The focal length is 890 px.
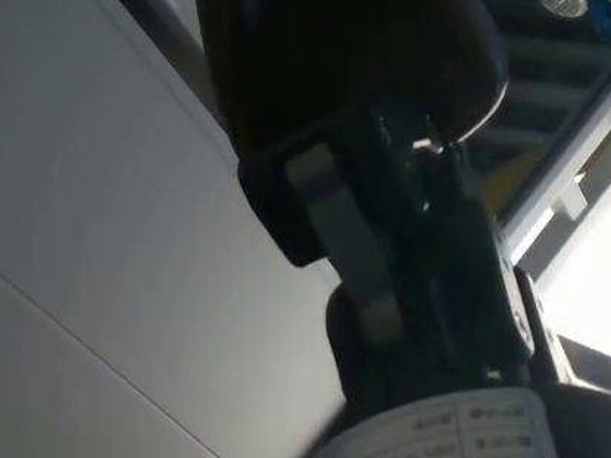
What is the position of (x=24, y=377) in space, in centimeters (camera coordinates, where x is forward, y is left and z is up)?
(137.7, 43.4, -23.0)

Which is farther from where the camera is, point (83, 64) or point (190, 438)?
point (190, 438)

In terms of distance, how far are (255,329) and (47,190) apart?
502 mm

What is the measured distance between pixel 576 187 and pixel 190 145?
1075mm

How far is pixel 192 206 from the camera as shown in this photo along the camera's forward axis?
1511 mm

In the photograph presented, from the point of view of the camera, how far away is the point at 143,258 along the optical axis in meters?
1.46

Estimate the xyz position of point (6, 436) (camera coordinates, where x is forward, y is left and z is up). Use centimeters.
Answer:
(138.1, 46.3, -32.2)

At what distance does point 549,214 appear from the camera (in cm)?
218.1

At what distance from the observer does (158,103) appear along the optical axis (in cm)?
142.9

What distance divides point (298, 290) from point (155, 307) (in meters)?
0.32

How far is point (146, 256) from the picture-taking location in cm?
146.8

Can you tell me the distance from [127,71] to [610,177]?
128.8 centimetres

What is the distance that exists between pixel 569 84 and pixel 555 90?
0.13m

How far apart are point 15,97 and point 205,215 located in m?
0.39

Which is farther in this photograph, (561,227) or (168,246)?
(561,227)

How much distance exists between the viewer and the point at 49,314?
1380 mm

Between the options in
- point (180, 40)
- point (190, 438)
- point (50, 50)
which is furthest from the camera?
point (180, 40)

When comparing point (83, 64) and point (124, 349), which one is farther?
point (124, 349)

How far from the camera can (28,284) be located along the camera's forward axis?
4.409 feet

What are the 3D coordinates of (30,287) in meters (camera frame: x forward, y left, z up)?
(1.347, 0.414, -0.089)

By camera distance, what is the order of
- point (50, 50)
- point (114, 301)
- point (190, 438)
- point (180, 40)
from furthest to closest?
point (180, 40)
point (190, 438)
point (114, 301)
point (50, 50)

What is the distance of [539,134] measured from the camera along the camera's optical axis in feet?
8.88

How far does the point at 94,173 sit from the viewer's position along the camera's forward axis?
4.510 feet
